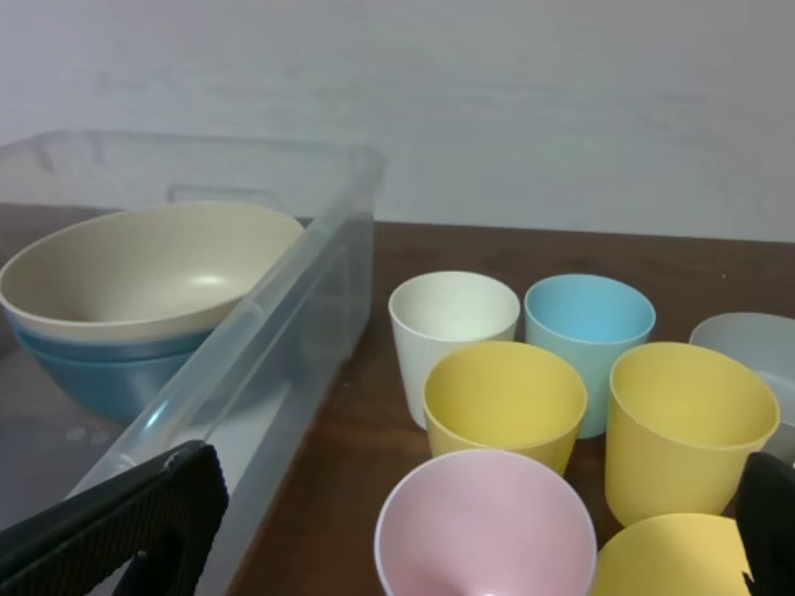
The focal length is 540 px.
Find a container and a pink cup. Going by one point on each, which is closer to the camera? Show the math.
Container: pixel (30, 452), depth ~ 31.3 cm
Pink cup: pixel (486, 530), depth ~ 23.0 cm
Comparison: 23.0 < 31.3
Closer to the camera: pink cup
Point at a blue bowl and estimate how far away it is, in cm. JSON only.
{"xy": [115, 388], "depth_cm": 27.9}
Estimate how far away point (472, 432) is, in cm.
29.4
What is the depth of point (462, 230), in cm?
60.6
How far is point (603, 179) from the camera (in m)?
0.577
